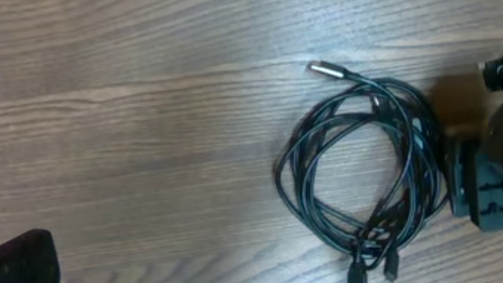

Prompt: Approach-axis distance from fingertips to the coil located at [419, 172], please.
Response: 287 mm

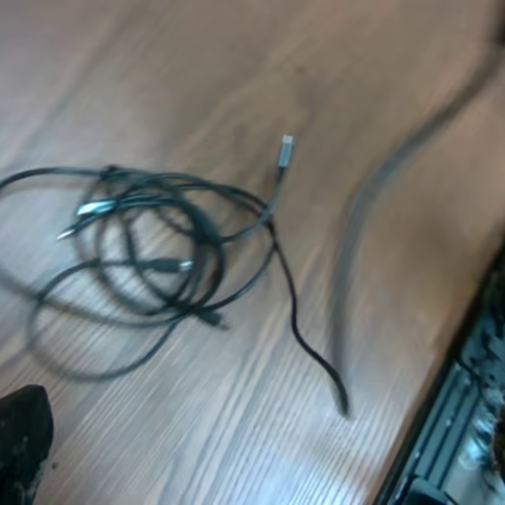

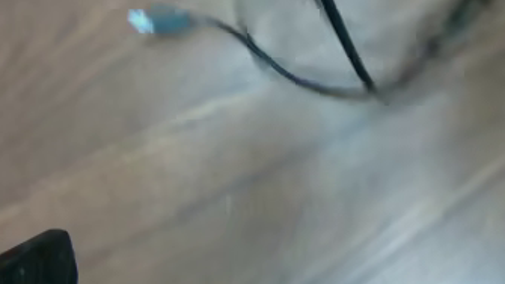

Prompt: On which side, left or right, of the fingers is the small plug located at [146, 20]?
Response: left

